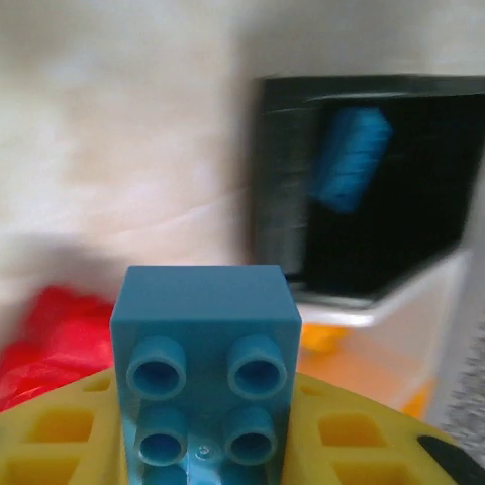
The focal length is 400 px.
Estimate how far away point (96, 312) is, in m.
0.171
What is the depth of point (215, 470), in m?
0.077
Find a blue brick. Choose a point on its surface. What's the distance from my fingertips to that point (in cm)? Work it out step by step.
Where the fingertips would meet: pixel (205, 390), depth ≈ 9.4 cm
Blue brick: pixel (205, 335), depth ≈ 6.6 cm
Forward = object depth - fingertip depth = 6.6 - 9.4 = -2.8 cm
Right of the fingertips ≈ 0.0 cm
Down from the fingertips ≈ -1.9 cm
Distance = sqrt(forward^2 + right^2 + down^2) = sqrt((-2.8)^2 + 0.0^2 + (-1.9)^2) = 3.4 cm
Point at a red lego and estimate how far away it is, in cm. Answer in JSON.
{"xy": [64, 346], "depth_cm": 16.0}
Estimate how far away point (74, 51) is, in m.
0.159
